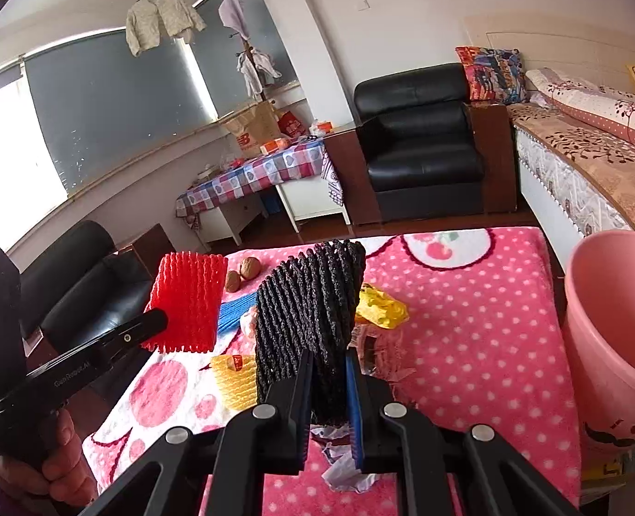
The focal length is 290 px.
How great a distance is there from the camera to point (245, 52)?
155.4cm

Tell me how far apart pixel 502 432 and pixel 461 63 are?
1787mm

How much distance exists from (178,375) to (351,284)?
0.984ft

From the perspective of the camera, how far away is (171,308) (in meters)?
0.196

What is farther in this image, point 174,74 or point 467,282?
point 174,74

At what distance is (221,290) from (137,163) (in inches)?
79.72

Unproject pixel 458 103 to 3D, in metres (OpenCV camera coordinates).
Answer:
(0.800, -0.925, 1.337)

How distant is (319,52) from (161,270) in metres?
1.993

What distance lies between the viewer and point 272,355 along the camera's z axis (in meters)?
0.134

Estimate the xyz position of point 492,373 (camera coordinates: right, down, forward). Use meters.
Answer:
(0.138, 0.088, 0.180)

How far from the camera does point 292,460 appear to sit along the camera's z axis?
59 mm

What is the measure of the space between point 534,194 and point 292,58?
1746mm

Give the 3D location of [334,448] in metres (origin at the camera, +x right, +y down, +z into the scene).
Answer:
(0.011, 0.128, 0.162)

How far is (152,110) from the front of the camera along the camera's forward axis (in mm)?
1754

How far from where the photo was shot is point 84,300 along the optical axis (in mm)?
1075

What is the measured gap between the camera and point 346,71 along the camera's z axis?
5.574 feet

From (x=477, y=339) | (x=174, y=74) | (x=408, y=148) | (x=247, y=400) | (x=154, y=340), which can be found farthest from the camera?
(x=174, y=74)

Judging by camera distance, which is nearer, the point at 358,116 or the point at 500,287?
the point at 500,287

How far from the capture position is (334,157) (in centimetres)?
138.2

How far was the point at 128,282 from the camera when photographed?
1.198 meters

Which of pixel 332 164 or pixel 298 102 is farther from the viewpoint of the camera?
pixel 298 102

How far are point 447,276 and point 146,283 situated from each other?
121.4cm

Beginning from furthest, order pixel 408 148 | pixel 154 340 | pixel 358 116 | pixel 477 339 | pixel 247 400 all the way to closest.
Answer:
pixel 358 116 → pixel 408 148 → pixel 247 400 → pixel 477 339 → pixel 154 340
